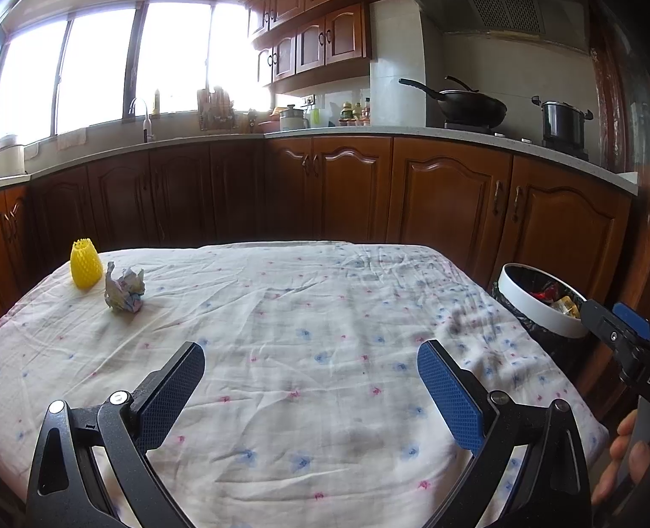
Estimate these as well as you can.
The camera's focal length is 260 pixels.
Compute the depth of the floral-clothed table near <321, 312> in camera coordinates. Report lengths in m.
0.309 meters
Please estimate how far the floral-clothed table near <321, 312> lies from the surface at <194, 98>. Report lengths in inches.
78.6 inches
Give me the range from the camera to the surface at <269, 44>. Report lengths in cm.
149.4 centimeters
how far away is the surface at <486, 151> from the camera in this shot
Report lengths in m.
0.649 meters
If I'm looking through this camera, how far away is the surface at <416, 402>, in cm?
18.8 centimeters
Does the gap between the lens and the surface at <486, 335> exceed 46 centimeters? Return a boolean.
false
